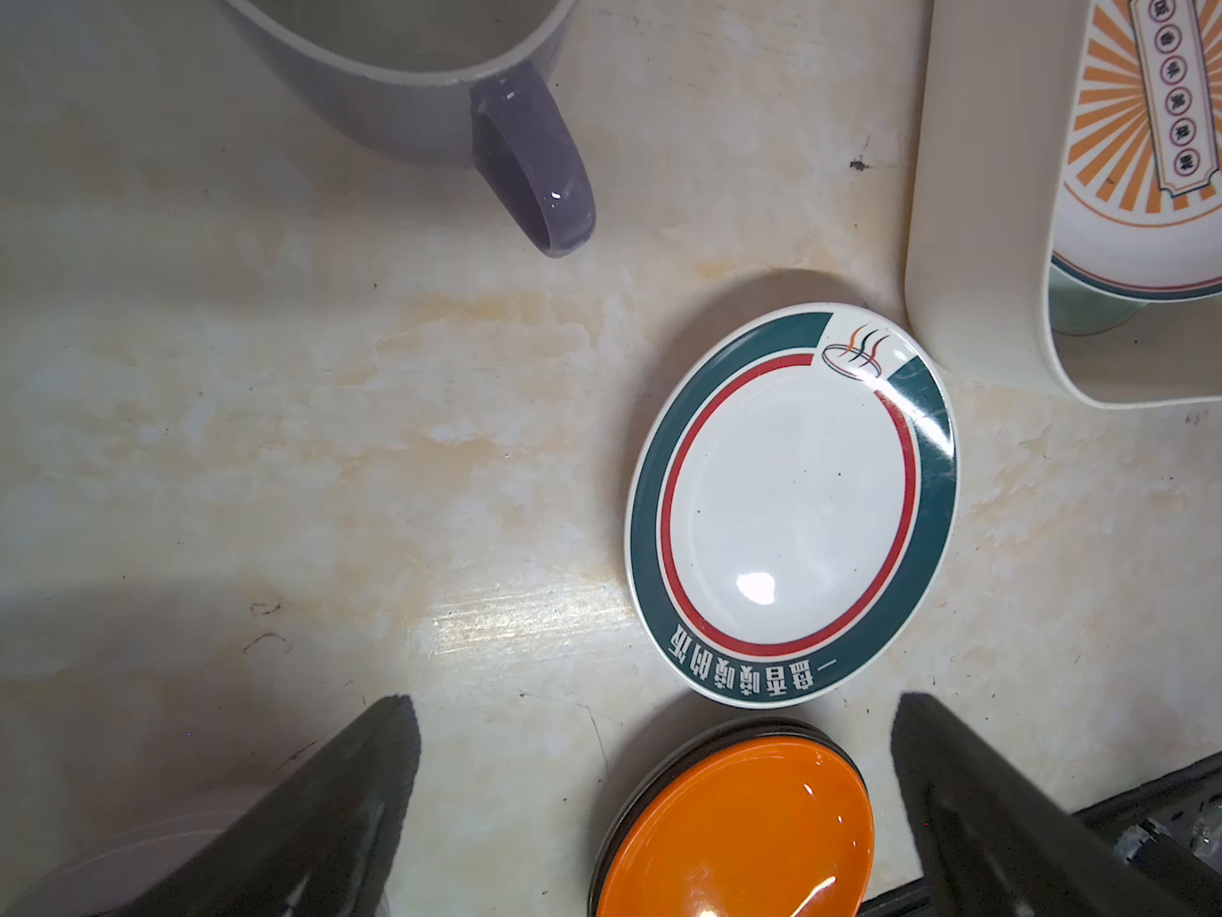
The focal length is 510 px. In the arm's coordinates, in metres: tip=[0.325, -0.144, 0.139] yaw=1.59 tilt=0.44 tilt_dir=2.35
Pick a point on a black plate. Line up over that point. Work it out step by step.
Black plate: pixel (632, 808)
Where the gripper would land: (543, 517)
Error right in the image: about 0.036 m
Error up in the image: about -0.135 m
Image right, in the arm's axes = (cos(yaw), sin(yaw)) = (cos(1.59), sin(1.59)) = (-0.019, 1.000)
Image up, in the arm's axes = (-sin(yaw), cos(yaw)) = (-1.000, -0.019)
Move = error right * image right + error up * image up = 0.036 * (-0.019, 1.000) + (-0.135) * (-1.000, -0.019) = (0.134, 0.039) m
New position = tip + move = (0.325, -0.144) + (0.134, 0.039) = (0.459, -0.105) m
Length of the move = sqrt(0.134^2 + 0.039^2) = 0.140 m
Lined up before moving (within 0.02 m)? 0.140 >= 0.02, so no
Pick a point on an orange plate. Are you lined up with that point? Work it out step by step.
Orange plate: pixel (742, 826)
Where the gripper would land: (543, 517)
Error right in the image: about 0.098 m
Error up in the image: about -0.168 m
Image right, in the arm's axes = (cos(yaw), sin(yaw)) = (cos(1.59), sin(1.59)) = (-0.019, 1.000)
Image up, in the arm's axes = (-sin(yaw), cos(yaw)) = (-1.000, -0.019)
Move = error right * image right + error up * image up = 0.098 * (-0.019, 1.000) + (-0.168) * (-1.000, -0.019) = (0.166, 0.101) m
New position = tip + move = (0.325, -0.144) + (0.166, 0.101) = (0.491, -0.043) m
Length of the move = sqrt(0.166^2 + 0.101^2) = 0.194 m
Lined up (within 0.02 m)? 0.194 >= 0.02, so no
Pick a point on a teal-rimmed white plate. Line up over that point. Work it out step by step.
Teal-rimmed white plate: pixel (790, 508)
Where the gripper would land: (543, 517)
Error right in the image: about 0.122 m
Error up in the image: about -0.008 m
Image right, in the arm's axes = (cos(yaw), sin(yaw)) = (cos(1.59), sin(1.59)) = (-0.019, 1.000)
Image up, in the arm's axes = (-sin(yaw), cos(yaw)) = (-1.000, -0.019)
Move = error right * image right + error up * image up = 0.122 * (-0.019, 1.000) + (-0.008) * (-1.000, -0.019) = (0.006, 0.122) m
New position = tip + move = (0.325, -0.144) + (0.006, 0.122) = (0.331, -0.022) m
Length of the move = sqrt(0.006^2 + 0.122^2) = 0.122 m
Lined up before moving (within 0.02 m)? 0.122 >= 0.02, so no
